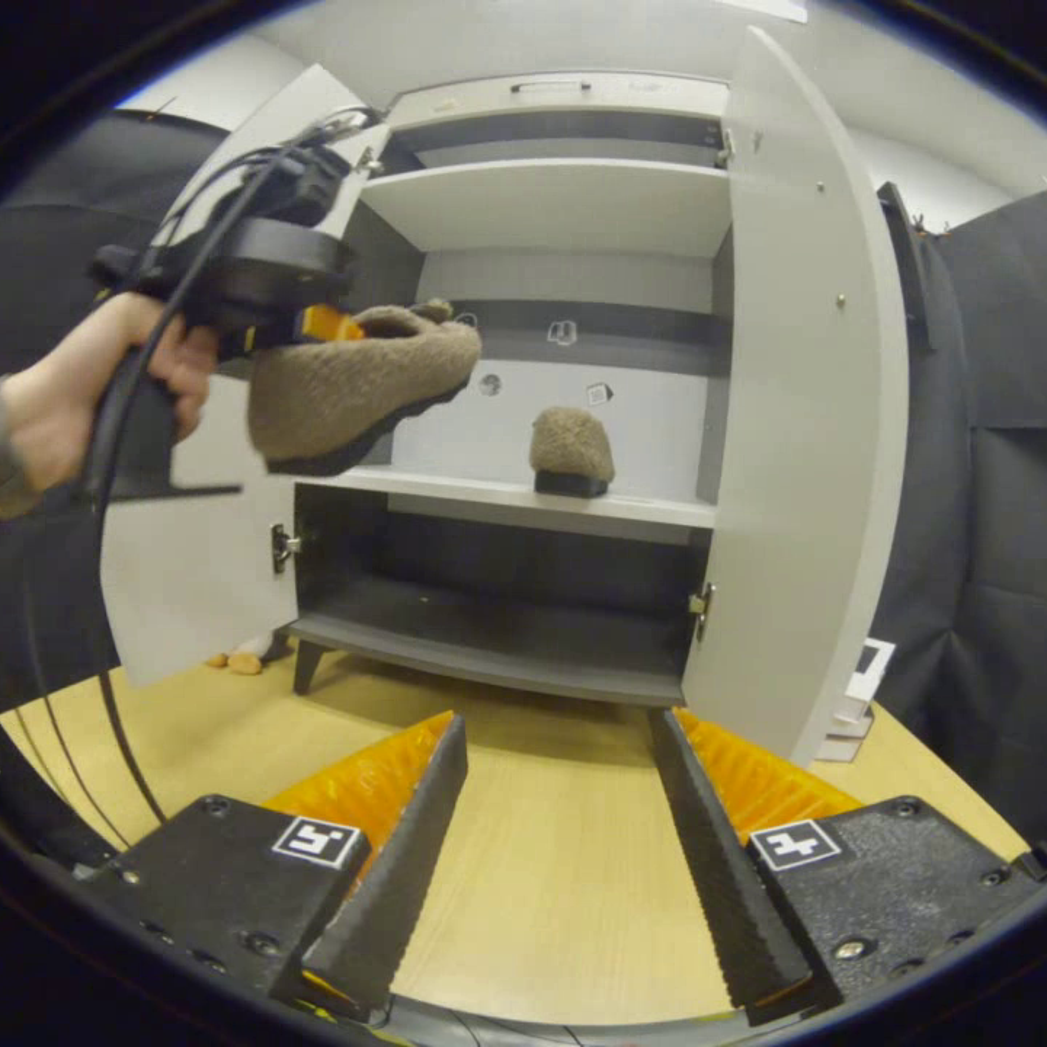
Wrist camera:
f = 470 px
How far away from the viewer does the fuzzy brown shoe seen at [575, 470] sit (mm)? Somewhere near 398 millimetres.
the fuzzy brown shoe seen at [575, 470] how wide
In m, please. Probably around 0.069 metres.
